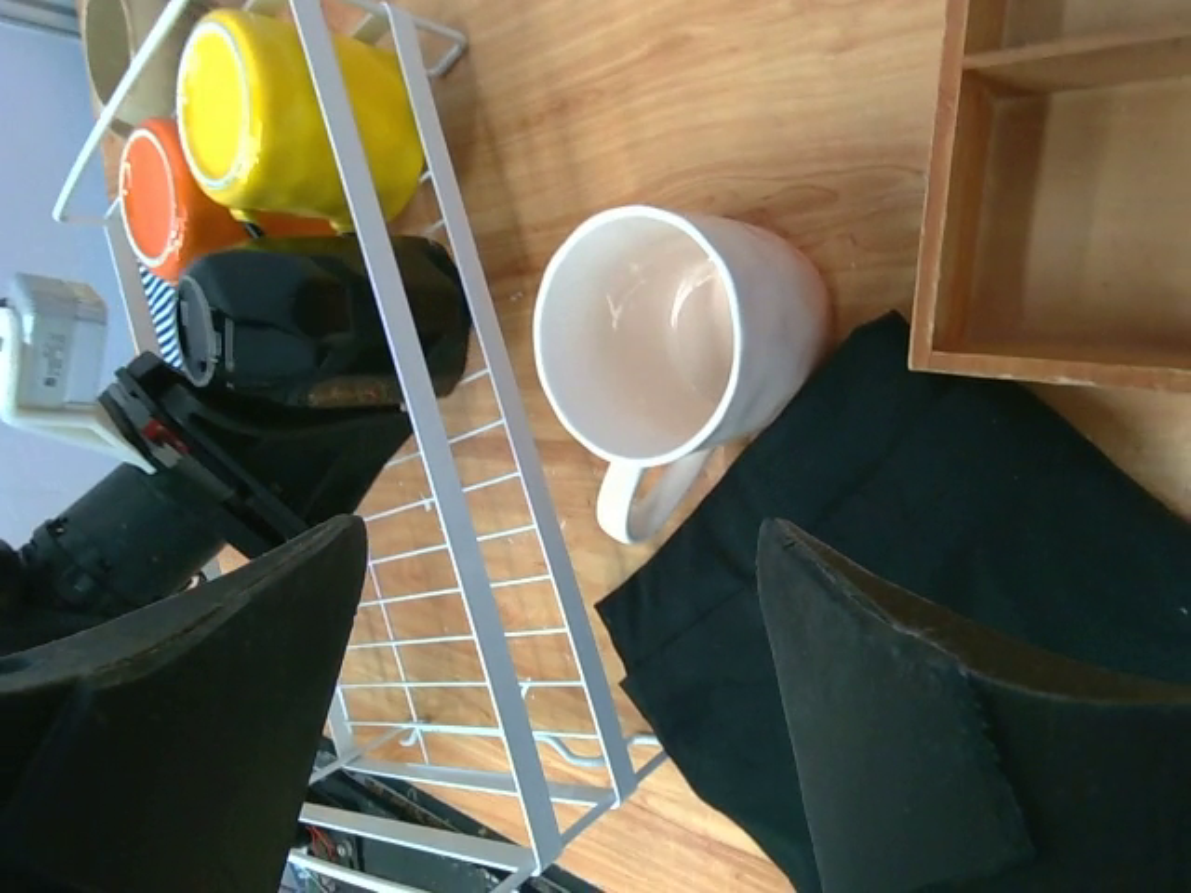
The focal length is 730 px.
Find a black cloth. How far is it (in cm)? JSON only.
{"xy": [968, 521], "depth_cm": 23.5}
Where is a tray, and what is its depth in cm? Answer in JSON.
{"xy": [950, 186], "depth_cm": 21.4}
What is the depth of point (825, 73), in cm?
27.7
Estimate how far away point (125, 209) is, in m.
0.393
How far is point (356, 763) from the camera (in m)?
0.494
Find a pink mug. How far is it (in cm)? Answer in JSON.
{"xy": [661, 335], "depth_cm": 32.4}
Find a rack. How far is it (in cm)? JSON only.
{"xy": [471, 279], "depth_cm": 34.4}
